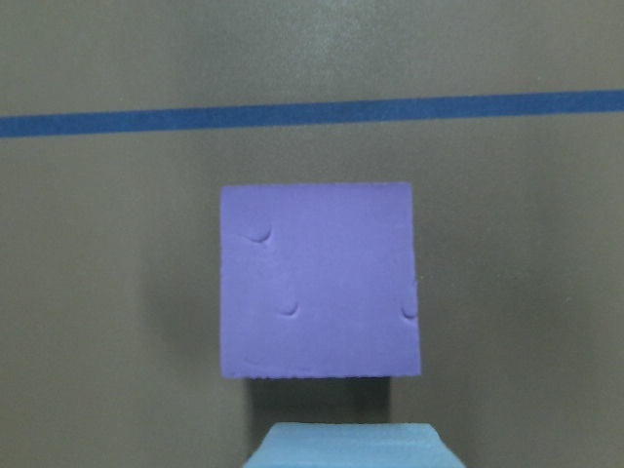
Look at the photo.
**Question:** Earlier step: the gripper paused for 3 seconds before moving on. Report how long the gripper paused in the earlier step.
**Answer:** 3 seconds

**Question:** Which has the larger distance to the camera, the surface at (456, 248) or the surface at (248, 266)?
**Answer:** The surface at (456, 248).

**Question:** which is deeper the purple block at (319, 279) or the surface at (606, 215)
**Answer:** The surface at (606, 215).

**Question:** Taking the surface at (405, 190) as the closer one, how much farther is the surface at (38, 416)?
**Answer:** 5.7cm.

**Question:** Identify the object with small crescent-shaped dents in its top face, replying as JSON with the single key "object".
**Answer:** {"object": "purple block"}

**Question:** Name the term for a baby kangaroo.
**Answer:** A joey

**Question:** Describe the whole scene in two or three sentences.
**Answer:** A purple square block with a few small curved dents sits on a plain grey-brown surface. A dark blue strip runs across the surface above it, and part of a light blue object shows at the bottom edge of the view.

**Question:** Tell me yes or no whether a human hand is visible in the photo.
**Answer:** No, none is visible.

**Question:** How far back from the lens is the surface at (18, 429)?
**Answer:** 20.0cm.

